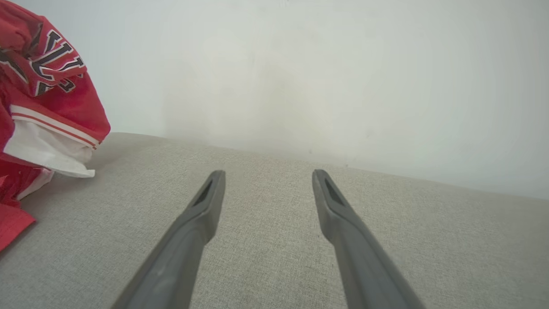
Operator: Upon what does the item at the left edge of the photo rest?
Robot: On the grey, textured surface.
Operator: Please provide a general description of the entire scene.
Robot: Two dark gripper fingers extend over a largely empty, grey, textured surface with a plain pale wall behind it. At the left edge, partly out of view, lies a bunched red item with white and dark lettering and white parts.
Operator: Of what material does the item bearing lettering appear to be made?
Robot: It appears to be made of fabric.
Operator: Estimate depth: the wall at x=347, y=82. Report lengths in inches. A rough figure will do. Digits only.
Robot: 16
